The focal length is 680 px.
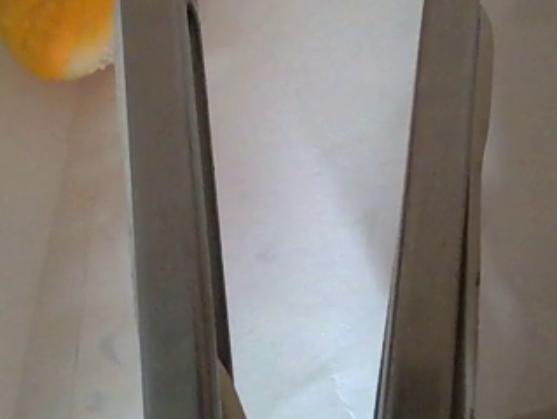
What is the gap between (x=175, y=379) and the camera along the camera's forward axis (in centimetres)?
7.9

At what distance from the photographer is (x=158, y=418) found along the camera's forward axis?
0.077 meters

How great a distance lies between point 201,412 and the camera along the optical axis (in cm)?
7.7

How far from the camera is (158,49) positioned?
0.097m

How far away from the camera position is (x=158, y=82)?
0.314 feet

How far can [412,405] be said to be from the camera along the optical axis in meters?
0.080

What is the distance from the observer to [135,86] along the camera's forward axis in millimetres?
96

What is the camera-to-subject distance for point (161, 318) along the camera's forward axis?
0.270ft
